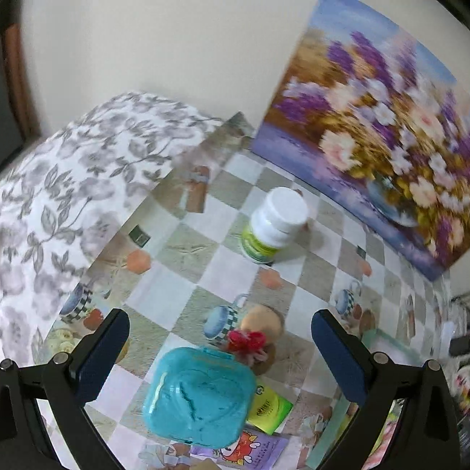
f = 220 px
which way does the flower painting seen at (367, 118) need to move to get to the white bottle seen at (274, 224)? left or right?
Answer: Left
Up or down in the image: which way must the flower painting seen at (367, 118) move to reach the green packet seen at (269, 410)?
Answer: Down
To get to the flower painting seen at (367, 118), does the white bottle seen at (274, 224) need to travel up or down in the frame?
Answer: Up
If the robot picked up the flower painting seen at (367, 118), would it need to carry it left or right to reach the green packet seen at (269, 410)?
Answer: Left
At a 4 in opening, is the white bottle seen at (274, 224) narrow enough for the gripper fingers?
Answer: Yes
